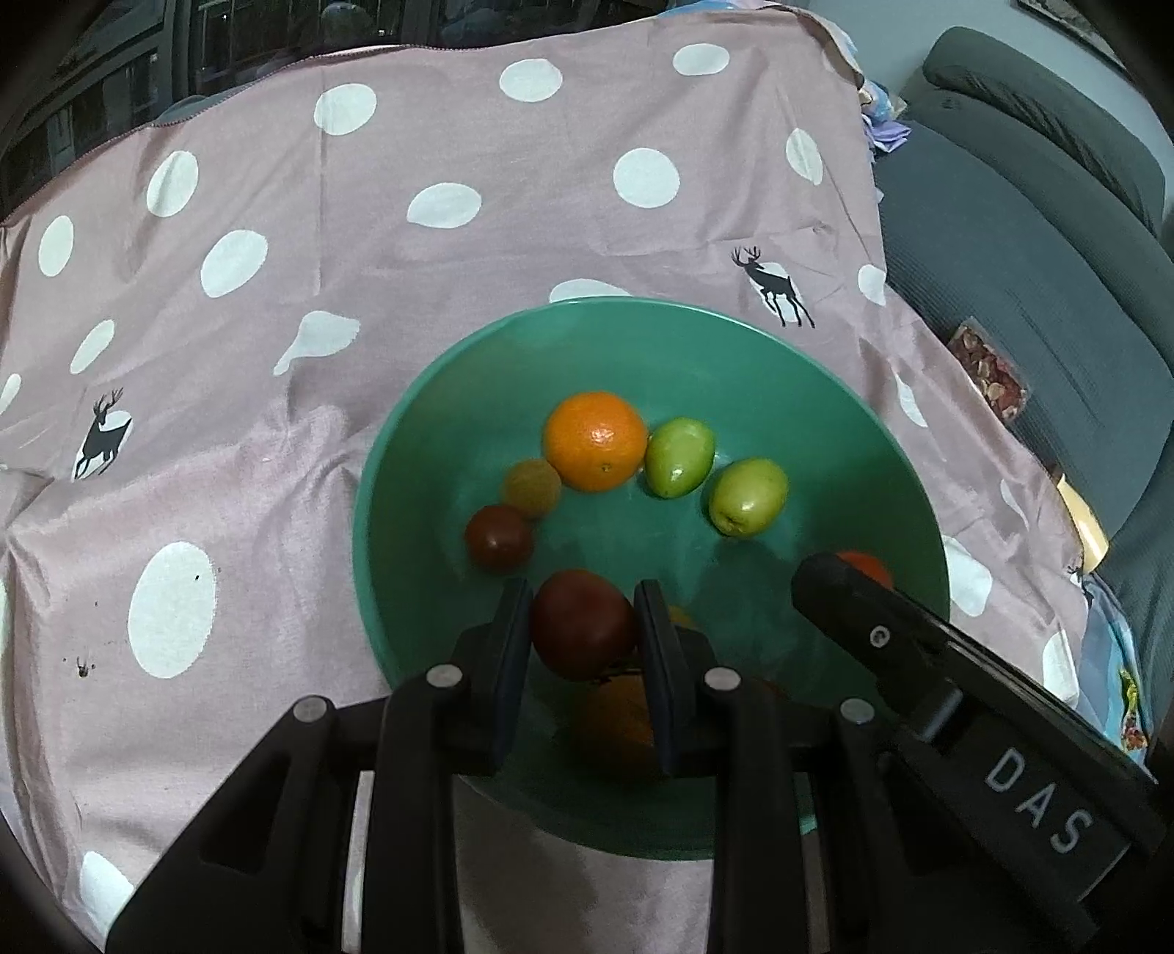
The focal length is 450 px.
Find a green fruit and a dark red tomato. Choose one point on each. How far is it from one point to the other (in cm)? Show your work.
Green fruit: pixel (679, 459), depth ~ 20.5 cm
Dark red tomato: pixel (580, 621), depth ~ 10.7 cm
Offset in the image plane ~ 6.2 cm
Depth offset = 20.5 - 10.7 = 9.8 cm
Total distance = sqrt(offset in the image plane**2 + depth offset**2) = sqrt(6.2**2 + 9.8**2) = 11.6 cm
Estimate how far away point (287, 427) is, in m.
0.174
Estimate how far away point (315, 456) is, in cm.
17.6
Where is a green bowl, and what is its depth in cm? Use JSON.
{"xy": [475, 412], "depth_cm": 17.4}
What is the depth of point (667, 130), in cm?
35.5
